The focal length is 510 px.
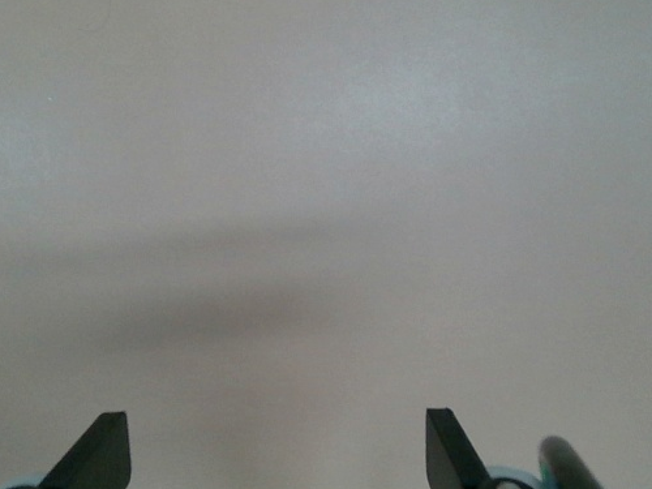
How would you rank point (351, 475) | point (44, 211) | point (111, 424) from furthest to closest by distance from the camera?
point (351, 475) > point (44, 211) > point (111, 424)

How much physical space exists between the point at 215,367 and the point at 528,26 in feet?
1.822

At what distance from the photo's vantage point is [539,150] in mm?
596

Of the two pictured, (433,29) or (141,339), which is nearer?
(433,29)

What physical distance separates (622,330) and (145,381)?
60.6cm

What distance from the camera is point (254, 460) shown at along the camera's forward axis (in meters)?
0.669

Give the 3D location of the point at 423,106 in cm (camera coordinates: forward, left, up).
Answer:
(58.9, -11.3, 16.2)

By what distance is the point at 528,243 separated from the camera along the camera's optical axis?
2.018ft

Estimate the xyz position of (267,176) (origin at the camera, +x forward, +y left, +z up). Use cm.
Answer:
(60.5, 7.0, 8.2)

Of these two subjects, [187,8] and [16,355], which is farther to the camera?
[16,355]

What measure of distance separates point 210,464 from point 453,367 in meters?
0.345

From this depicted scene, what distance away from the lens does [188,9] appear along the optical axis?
0.572 metres

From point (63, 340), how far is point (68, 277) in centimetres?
8.6

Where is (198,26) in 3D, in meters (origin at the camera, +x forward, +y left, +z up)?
(0.576, 0.148, 0.254)

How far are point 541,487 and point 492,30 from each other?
1.689 ft

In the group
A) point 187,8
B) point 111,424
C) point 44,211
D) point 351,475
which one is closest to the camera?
point 111,424

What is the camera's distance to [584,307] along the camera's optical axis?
62.8cm

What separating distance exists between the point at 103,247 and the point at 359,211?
12.64 inches

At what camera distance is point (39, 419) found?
663 millimetres

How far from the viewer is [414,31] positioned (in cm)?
57.4

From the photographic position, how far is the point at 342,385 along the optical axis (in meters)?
0.649

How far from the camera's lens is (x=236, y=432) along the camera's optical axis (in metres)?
0.662
